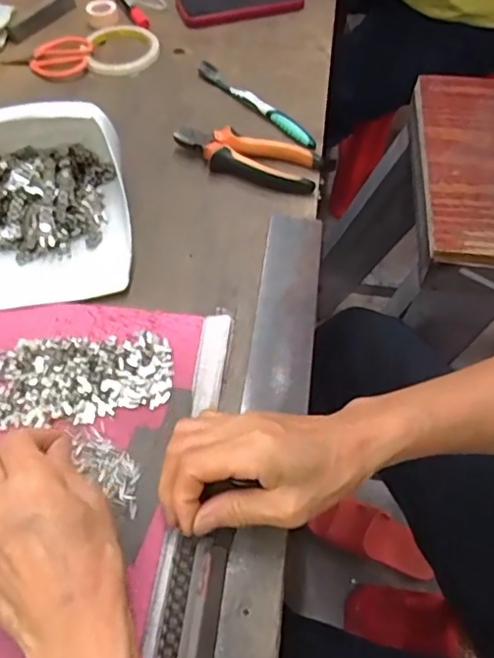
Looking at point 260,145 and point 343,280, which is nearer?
point 260,145

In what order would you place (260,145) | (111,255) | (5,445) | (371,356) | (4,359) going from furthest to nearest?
(371,356), (260,145), (111,255), (4,359), (5,445)

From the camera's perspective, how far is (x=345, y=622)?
0.974 meters

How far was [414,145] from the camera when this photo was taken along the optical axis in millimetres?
669

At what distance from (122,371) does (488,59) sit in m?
1.024

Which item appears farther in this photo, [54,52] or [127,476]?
[54,52]

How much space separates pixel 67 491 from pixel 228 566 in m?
0.124

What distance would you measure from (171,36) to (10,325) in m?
0.449

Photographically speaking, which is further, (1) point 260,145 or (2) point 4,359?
(1) point 260,145

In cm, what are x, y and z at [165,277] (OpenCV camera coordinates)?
(-7.3, -4.7, 48.8)

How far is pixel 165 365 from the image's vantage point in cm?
42.5

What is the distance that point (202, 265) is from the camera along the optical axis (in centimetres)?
49.7

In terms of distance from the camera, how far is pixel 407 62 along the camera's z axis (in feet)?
3.415

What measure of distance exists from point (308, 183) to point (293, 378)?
0.203 metres

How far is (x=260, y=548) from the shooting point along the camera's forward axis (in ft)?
1.225

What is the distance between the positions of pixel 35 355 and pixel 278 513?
0.731ft

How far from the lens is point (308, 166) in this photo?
551mm

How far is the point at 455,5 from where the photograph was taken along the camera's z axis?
949mm

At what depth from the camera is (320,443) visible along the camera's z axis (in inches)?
13.18

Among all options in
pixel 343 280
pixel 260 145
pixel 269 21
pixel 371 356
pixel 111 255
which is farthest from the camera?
pixel 343 280

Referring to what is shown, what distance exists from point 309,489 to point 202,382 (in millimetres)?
128

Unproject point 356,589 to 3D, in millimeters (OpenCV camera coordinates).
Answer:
(189, 450, 1010)

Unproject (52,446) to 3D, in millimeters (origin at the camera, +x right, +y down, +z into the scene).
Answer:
(-123, 73, 355)
